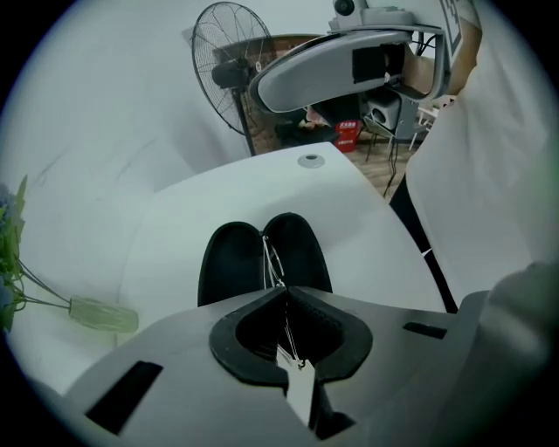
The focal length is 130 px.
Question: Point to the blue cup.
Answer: not in this picture

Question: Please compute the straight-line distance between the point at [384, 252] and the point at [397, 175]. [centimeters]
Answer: approx. 162.4 centimeters

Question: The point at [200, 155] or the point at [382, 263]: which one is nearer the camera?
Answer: the point at [382, 263]

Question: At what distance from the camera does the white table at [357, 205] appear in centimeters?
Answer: approx. 21.4 centimeters

